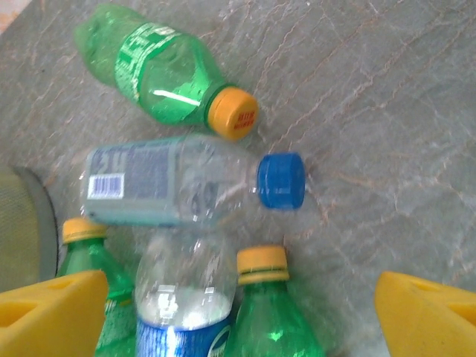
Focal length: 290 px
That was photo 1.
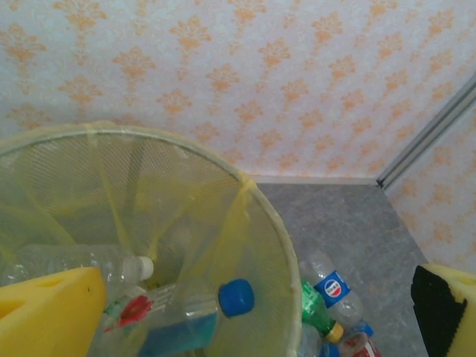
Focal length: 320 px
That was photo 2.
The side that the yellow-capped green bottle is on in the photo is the right.
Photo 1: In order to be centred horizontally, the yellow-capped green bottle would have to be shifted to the right.
